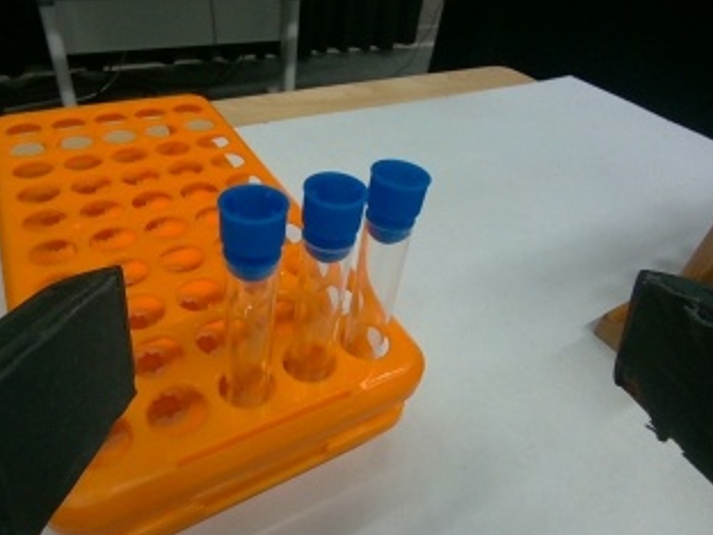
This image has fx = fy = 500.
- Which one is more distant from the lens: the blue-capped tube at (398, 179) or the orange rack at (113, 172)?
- the orange rack
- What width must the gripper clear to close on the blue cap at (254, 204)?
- 0.014 meters
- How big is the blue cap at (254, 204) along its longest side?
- 0.022 meters
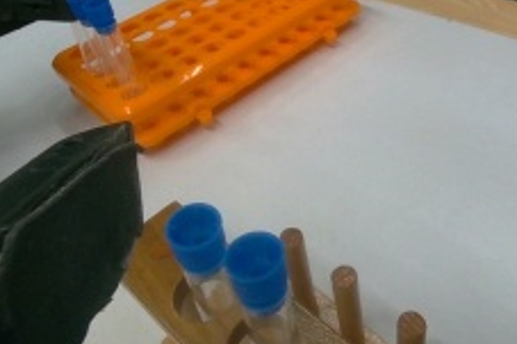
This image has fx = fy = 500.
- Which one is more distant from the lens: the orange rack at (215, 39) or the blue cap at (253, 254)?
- the orange rack
